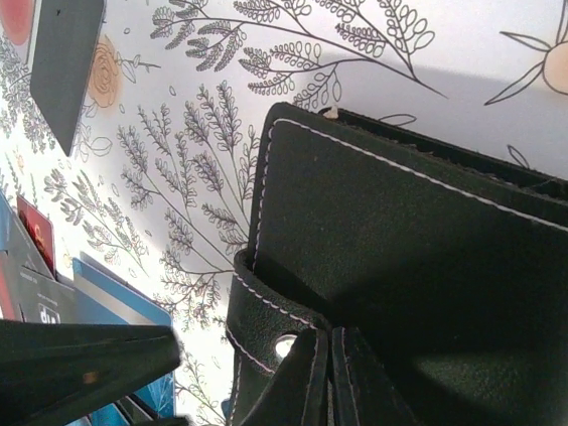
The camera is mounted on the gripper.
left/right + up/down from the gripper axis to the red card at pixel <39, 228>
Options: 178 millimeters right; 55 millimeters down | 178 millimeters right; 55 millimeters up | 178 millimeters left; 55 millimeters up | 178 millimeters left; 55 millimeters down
178 millimeters left; 55 millimeters down
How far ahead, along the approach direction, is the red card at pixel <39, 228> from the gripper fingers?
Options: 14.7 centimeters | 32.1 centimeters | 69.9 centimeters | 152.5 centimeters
14.7 centimeters
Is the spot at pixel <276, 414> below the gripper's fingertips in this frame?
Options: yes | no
yes
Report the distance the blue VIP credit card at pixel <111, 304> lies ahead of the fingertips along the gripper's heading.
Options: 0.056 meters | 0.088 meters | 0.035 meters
0.088 meters
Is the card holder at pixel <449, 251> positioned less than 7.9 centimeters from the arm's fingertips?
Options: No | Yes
Yes
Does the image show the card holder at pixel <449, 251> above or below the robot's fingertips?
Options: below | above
above
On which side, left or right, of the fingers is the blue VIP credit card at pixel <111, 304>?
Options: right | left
left
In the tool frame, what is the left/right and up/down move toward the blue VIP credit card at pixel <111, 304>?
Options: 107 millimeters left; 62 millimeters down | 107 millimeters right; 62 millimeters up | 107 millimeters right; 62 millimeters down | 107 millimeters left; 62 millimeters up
107 millimeters left; 62 millimeters down
